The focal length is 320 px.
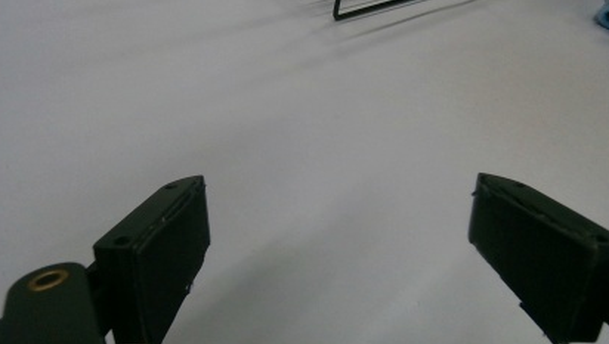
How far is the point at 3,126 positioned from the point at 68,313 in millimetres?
165

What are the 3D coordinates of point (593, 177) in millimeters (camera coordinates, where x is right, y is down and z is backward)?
(175, 4, -192)

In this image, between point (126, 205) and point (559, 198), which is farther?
point (559, 198)

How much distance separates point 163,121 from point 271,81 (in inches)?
2.81

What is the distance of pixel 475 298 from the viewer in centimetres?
13.7

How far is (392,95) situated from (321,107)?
0.05m

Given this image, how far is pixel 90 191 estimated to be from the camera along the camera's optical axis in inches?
5.74

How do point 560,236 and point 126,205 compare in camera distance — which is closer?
point 560,236

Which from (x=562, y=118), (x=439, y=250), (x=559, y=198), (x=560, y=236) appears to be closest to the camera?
(x=560, y=236)

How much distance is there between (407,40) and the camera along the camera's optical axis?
263mm

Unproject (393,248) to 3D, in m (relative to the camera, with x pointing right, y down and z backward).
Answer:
(0.041, 0.035, -0.147)

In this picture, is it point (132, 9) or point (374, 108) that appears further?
point (132, 9)

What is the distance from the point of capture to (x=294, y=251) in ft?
0.46

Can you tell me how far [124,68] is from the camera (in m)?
0.20

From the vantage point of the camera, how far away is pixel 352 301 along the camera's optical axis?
130 mm

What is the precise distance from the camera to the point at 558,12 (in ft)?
1.11

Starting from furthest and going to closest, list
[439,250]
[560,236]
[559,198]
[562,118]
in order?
1. [562,118]
2. [559,198]
3. [439,250]
4. [560,236]

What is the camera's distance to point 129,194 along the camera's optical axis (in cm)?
14.7

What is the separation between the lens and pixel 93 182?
0.488 ft

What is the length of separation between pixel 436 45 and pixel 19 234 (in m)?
0.29

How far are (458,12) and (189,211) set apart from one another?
1.092ft

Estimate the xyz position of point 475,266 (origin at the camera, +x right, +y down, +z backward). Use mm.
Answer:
(79, 44, -146)
